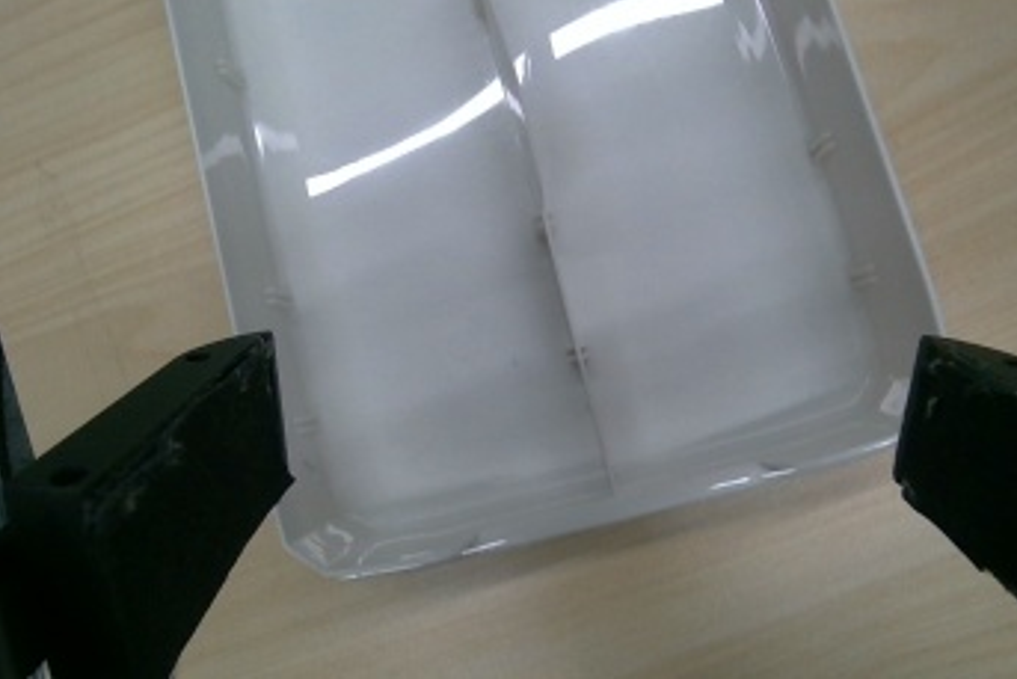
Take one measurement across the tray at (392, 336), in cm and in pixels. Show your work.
True size ≈ 19.7 cm
Edge pixels: (227, 282), (878, 136)
Size in the image = √((878 − 227)² + (282 − 136)²) = 667 px
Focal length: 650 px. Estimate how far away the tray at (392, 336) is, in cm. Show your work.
Depth = focal length × true size ÷ size in the image = 650 × 19.7 ÷ 667 = 19.2 cm
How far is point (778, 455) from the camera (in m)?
0.180
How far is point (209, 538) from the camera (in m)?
0.076
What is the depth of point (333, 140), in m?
0.198
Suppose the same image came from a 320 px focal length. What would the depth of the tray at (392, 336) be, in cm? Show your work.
Depth = focal length × true size ÷ size in the image = 320 × 19.7 ÷ 667 = 9.5 cm
